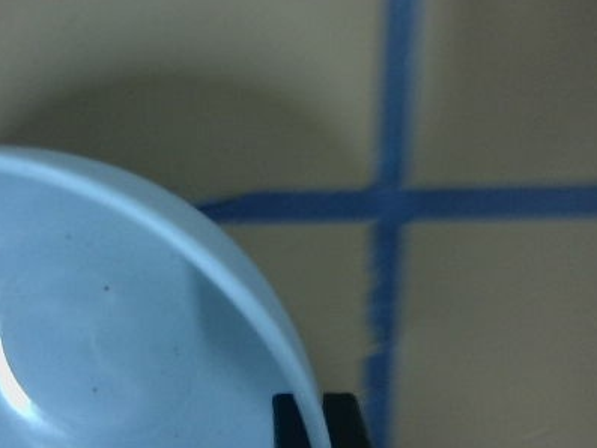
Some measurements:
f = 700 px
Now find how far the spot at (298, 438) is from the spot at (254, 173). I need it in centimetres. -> 8.3cm
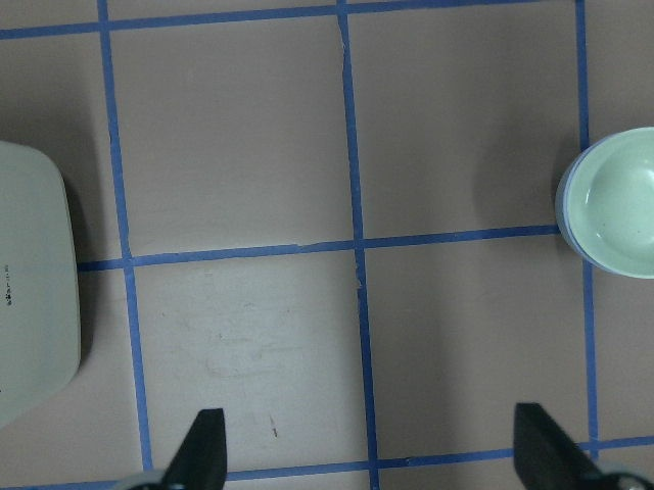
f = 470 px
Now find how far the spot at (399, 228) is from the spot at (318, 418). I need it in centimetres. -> 21.7cm
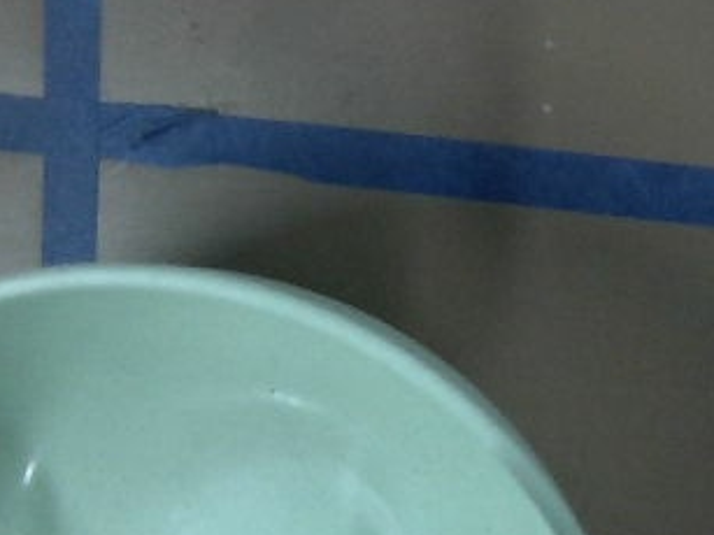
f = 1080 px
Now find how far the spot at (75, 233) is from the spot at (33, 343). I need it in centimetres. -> 4.6cm
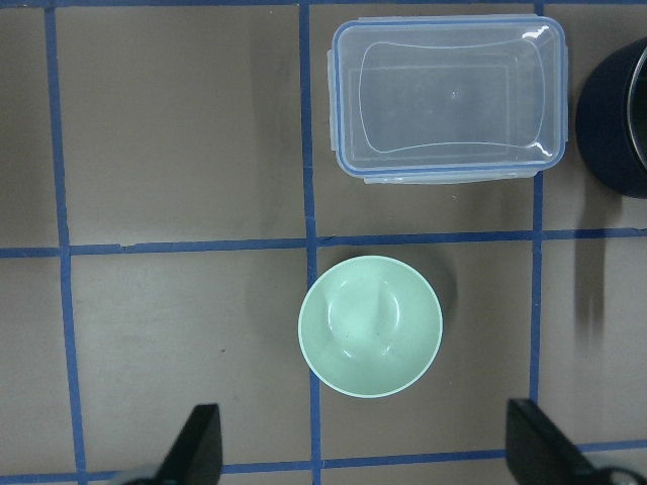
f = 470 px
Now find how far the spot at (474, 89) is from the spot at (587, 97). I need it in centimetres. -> 14.7cm
